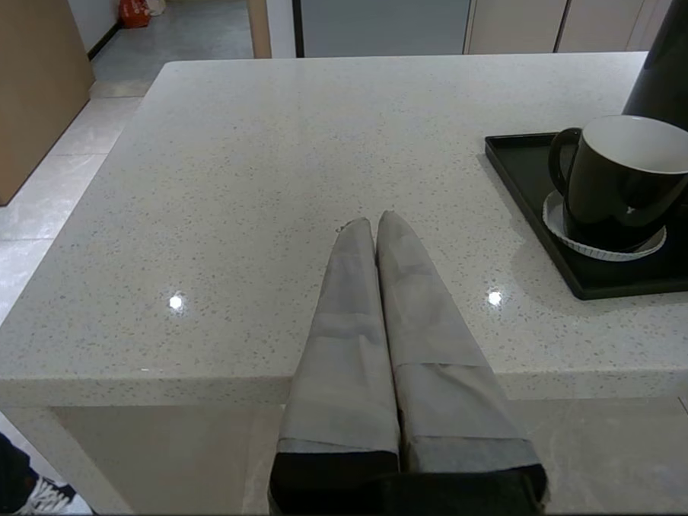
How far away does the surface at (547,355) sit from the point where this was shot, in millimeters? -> 362
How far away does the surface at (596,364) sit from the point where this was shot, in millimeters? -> 357
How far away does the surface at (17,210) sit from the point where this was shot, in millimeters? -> 1643
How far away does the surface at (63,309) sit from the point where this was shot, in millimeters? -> 372
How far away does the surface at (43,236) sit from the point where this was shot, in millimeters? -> 1545
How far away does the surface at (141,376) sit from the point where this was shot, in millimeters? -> 333
